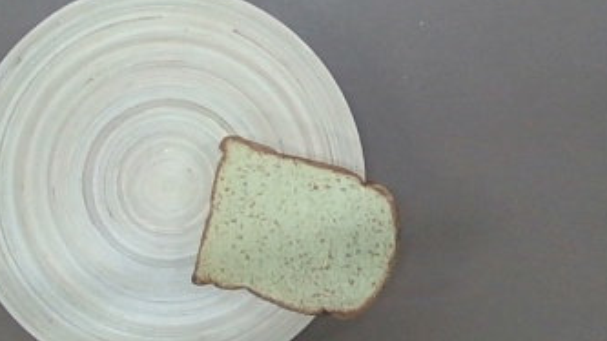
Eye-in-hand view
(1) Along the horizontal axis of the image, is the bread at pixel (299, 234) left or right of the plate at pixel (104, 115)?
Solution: Right
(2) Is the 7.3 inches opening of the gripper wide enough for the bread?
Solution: Yes
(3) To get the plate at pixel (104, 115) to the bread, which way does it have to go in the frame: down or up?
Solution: Down
